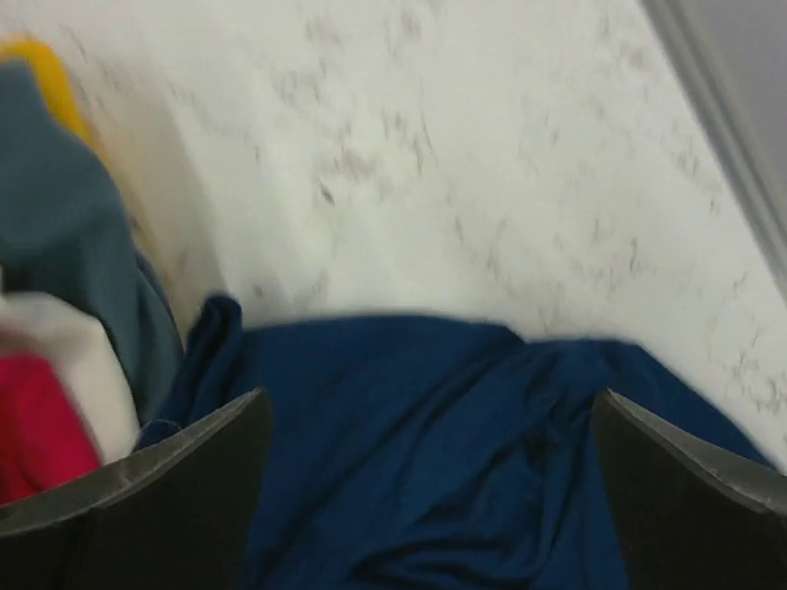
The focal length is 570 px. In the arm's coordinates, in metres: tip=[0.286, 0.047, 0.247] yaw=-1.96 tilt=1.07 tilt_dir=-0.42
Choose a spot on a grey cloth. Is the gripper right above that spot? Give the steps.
Grey cloth: pixel (48, 213)
Spot straight below the gripper: (418, 431)
Error right in the picture ≈ -0.174 m
Error up in the picture ≈ 0.098 m
Picture right, in the arm's axes = (cos(yaw), sin(yaw)) = (cos(-1.96), sin(-1.96)) = (-0.379, -0.925)
Picture up, in the arm's axes = (-sin(yaw), cos(yaw)) = (0.925, -0.379)
Move = error right * picture right + error up * picture up = -0.174 * (-0.379, -0.925) + 0.098 * (0.925, -0.379) = (0.157, 0.124) m
New position = tip + move = (0.286, 0.047) + (0.157, 0.124) = (0.443, 0.171) m
Distance to move = sqrt(0.157^2 + 0.124^2) = 0.200 m
Lined up (within 0.02 m)? 0.200 >= 0.02, so no
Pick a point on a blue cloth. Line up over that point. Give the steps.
Blue cloth: pixel (431, 539)
Spot straight below the gripper: (418, 431)
Error right in the picture ≈ 0.007 m
Error up in the picture ≈ -0.063 m
Picture right, in the arm's axes = (cos(yaw), sin(yaw)) = (cos(-1.96), sin(-1.96)) = (-0.379, -0.925)
Picture up, in the arm's axes = (-sin(yaw), cos(yaw)) = (0.925, -0.379)
Move = error right * picture right + error up * picture up = 0.007 * (-0.379, -0.925) + (-0.063) * (0.925, -0.379) = (-0.061, 0.017) m
New position = tip + move = (0.286, 0.047) + (-0.061, 0.017) = (0.225, 0.064) m
Distance to move = sqrt((-0.061)^2 + 0.017^2) = 0.063 m
Lined up to begin with (within 0.02 m)? 0.063 >= 0.02, so no
